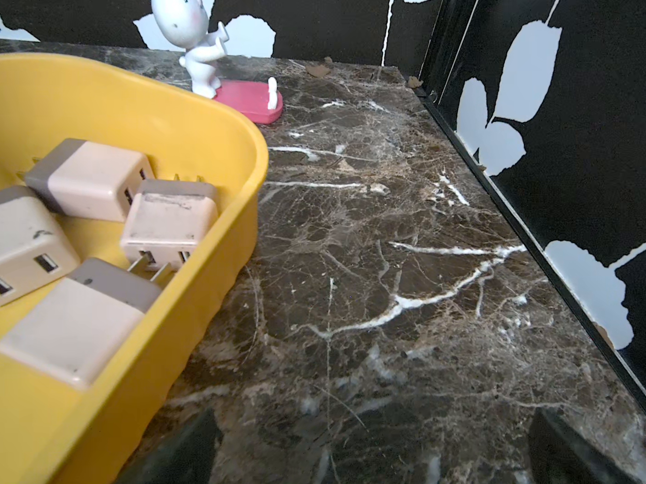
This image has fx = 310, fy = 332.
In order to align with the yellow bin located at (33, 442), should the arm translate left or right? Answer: left
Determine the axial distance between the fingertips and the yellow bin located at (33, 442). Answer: roughly 0.015 m
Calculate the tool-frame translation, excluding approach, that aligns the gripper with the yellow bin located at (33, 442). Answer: left: 0.136 m and down: 0.034 m
